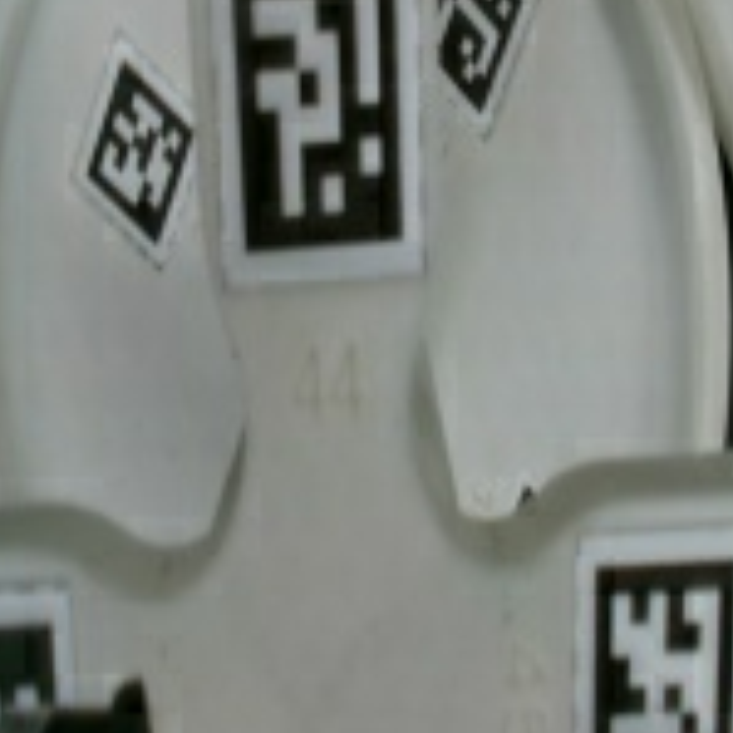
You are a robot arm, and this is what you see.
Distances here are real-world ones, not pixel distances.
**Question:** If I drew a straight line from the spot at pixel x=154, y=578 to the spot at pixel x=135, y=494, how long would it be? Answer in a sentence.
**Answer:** It's about 119 mm.

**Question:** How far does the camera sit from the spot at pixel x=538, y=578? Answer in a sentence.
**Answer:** The depth is 104 mm.

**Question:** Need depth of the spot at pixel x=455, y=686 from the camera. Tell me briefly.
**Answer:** About 105 mm.

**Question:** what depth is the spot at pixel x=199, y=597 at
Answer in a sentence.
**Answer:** Its depth is about 103 mm.

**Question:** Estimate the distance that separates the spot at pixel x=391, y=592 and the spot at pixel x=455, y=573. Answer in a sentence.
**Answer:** I get 9 mm.

